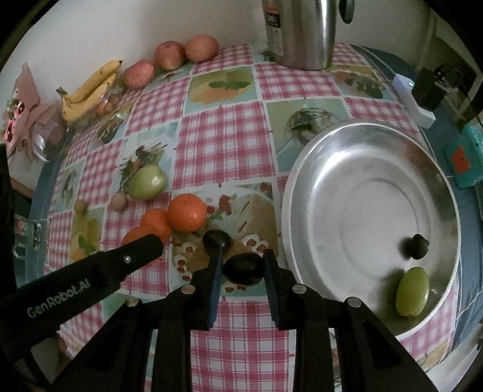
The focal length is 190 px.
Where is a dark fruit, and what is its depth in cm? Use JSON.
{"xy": [244, 268], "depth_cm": 10.9}
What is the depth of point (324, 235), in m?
0.160
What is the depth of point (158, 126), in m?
0.249
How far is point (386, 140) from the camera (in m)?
0.156
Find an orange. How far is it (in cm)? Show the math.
Location: (187, 210)
Endpoints: (187, 193), (187, 232)
Apparent span = 232 - 193 = 39 px
Real span ≈ 3.6 cm
Depth = focal length × real span / apparent span = 190 × 3.6 / 39 = 17.5 cm
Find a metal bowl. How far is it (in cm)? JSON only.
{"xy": [363, 188], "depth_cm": 16.6}
